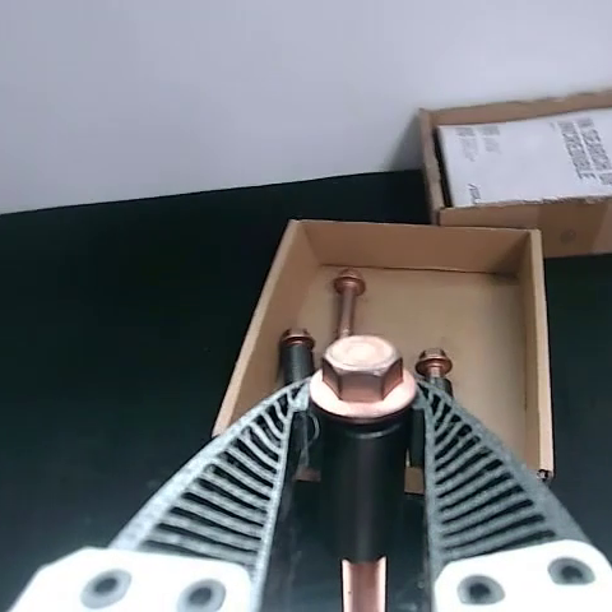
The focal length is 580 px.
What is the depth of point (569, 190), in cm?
35.5
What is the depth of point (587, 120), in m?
0.398
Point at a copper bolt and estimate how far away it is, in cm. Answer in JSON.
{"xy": [432, 364], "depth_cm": 31.1}
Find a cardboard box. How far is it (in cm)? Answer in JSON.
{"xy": [580, 226], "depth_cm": 35.3}
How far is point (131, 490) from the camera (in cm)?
31.8
